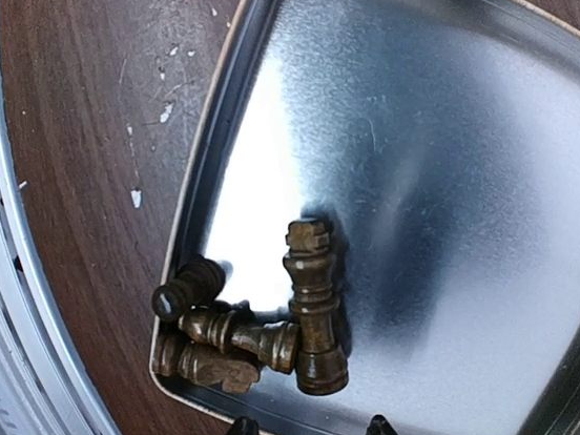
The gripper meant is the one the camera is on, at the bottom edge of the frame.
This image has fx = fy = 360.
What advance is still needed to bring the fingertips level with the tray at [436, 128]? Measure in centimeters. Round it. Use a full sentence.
Moving straight along its axis, the tool tip reaches the level of the tray at [436, 128] after 4 centimeters.
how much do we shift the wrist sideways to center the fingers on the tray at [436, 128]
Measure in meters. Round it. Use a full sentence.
The TCP must translate sideways to align with the tray at [436, 128], by 0.04 meters right.
